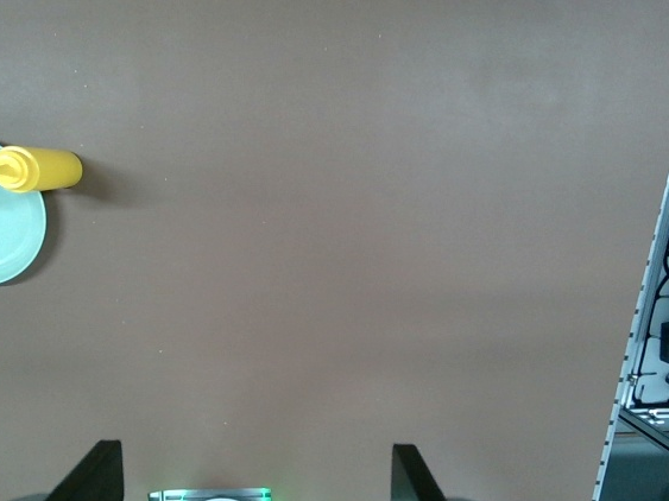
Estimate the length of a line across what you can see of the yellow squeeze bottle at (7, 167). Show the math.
Actual size ≈ 4.3 cm
Edge pixels: (7, 146), (7, 189)
Size in pixels = 189 − 146 = 43 px
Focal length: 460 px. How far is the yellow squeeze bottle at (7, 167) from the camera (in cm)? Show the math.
Distance from the camera = focal length × actual size / size in pixels = 460 × 4.3 / 43 = 46.0 cm
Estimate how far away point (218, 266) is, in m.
0.652
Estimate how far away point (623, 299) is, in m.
0.712
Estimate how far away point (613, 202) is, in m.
0.671
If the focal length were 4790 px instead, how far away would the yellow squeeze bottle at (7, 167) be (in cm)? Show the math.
Distance from the camera = focal length × actual size / size in pixels = 4790 × 4.3 / 43 = 479.0 cm
